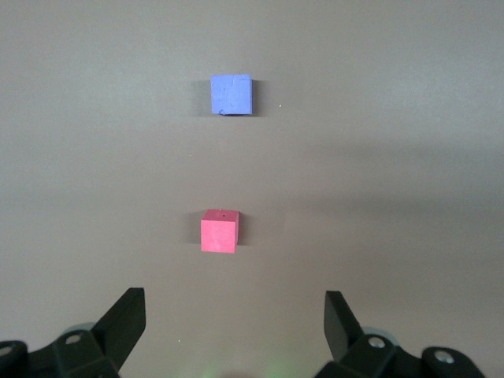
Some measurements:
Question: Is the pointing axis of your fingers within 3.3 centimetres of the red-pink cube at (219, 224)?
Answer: No.

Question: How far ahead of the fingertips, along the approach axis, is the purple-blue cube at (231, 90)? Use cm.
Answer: Approx. 33 centimetres.

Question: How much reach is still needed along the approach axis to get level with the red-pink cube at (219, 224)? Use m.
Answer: Approx. 0.36 metres.

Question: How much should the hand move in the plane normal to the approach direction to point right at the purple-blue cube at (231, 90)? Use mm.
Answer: Left by 25 millimetres, up by 193 millimetres.

